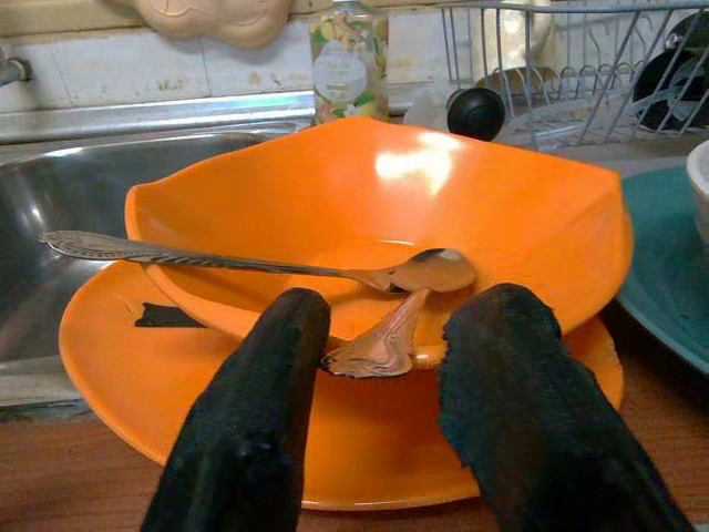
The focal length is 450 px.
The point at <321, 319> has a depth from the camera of 10.0 centimetres.
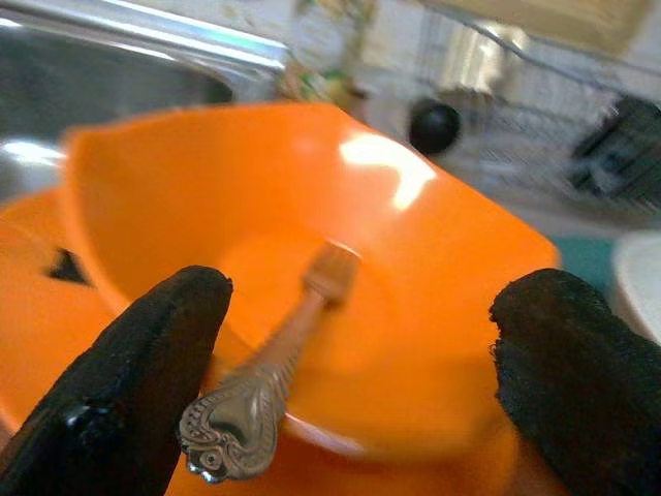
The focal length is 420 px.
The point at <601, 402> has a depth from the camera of 6.4 centimetres.
